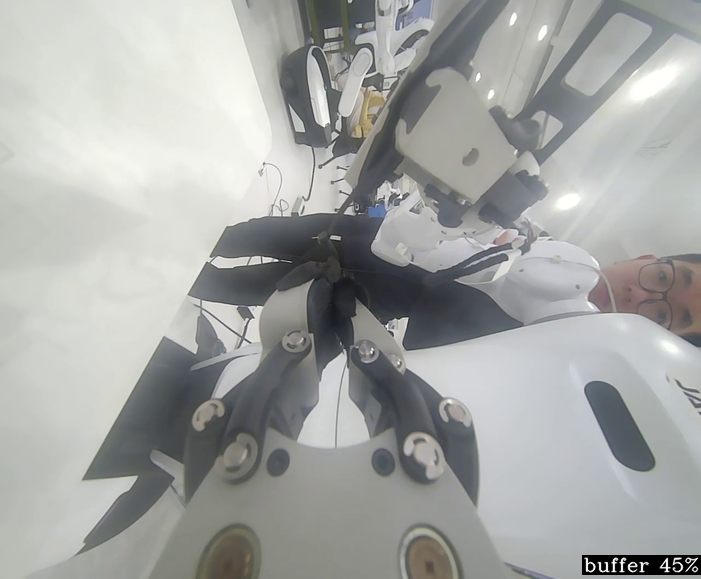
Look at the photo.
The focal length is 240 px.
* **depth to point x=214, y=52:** 38.3 cm
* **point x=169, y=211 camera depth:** 31.4 cm
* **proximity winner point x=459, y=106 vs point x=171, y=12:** Point x=459, y=106
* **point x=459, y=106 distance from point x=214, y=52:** 50.6 cm
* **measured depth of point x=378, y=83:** 212.7 cm
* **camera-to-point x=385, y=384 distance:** 7.8 cm
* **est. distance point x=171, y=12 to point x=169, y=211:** 24.7 cm
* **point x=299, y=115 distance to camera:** 219.2 cm
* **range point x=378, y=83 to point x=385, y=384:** 275.2 cm
